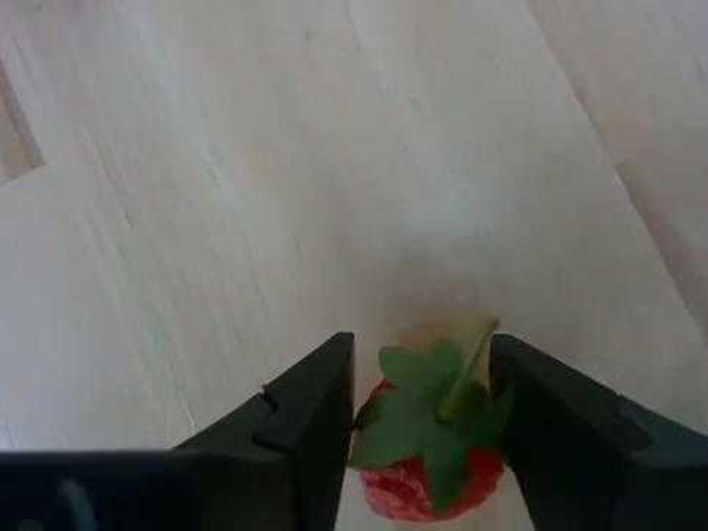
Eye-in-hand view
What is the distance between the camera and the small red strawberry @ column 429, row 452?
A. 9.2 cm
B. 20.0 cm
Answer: A
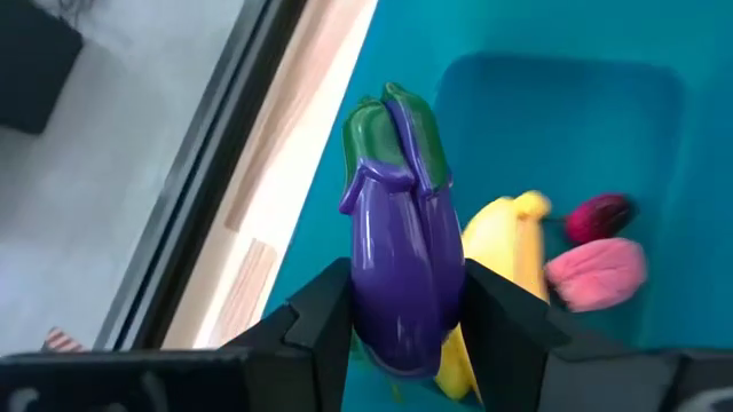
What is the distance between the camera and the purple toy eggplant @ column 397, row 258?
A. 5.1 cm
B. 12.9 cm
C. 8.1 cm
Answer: C
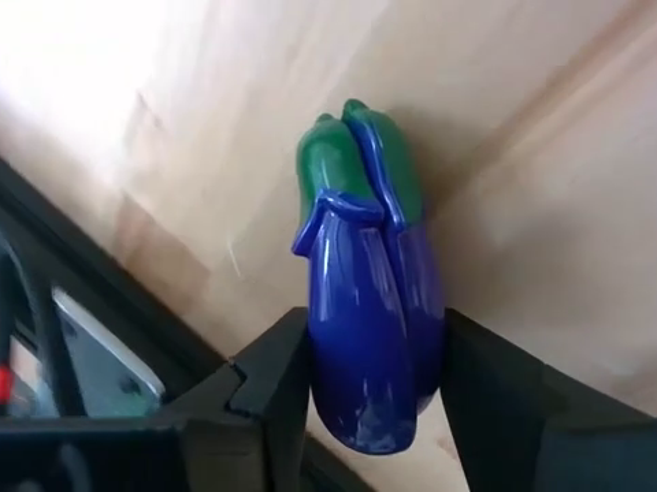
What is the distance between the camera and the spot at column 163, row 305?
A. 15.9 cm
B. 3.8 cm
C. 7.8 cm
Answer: A
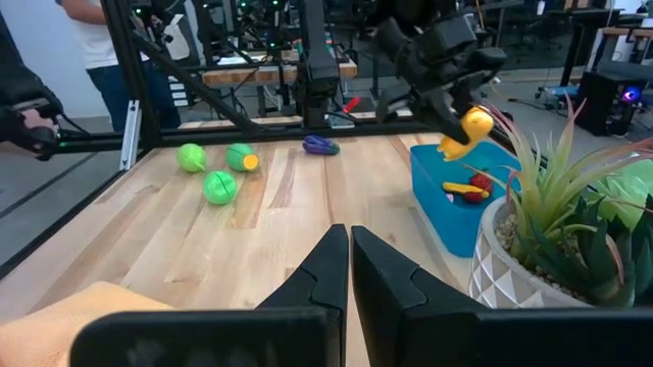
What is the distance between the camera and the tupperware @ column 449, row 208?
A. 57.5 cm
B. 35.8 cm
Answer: B
